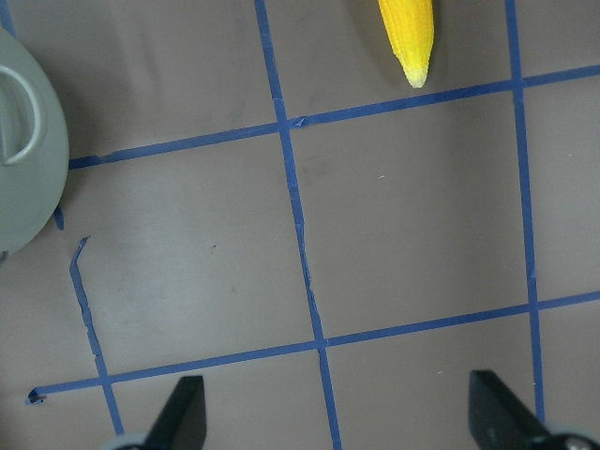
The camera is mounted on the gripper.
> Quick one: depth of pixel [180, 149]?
About 17.2 inches.
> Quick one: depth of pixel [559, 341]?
About 19.2 inches.
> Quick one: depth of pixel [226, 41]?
About 16.5 inches.
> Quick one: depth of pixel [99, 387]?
About 19.2 inches.
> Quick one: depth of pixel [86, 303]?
About 18.4 inches.
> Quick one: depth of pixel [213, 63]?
About 16.6 inches.
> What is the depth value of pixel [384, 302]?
About 18.6 inches.
